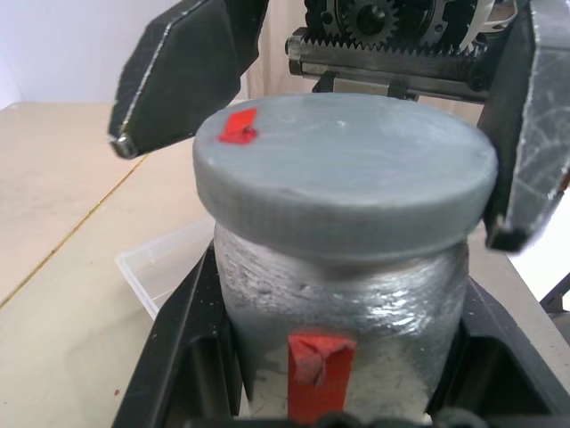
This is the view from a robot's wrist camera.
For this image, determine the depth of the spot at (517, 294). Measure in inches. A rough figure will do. 9 in
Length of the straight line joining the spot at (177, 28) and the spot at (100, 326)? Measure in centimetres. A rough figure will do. 23 cm
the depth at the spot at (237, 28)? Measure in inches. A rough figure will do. 4 in
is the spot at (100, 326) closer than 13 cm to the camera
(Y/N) N
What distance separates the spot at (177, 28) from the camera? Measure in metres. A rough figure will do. 0.07 m
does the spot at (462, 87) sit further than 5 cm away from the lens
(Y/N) Y
